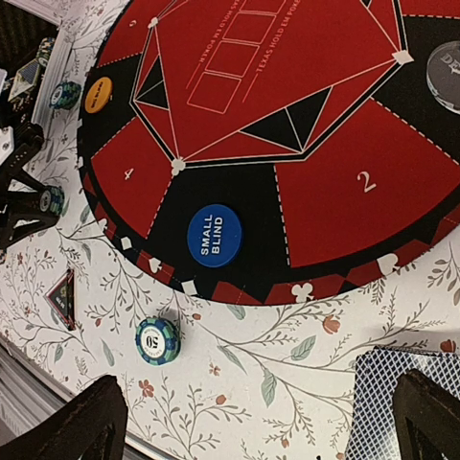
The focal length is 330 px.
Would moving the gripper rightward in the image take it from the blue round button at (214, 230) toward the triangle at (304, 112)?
yes

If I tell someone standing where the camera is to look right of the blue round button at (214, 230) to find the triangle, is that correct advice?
yes

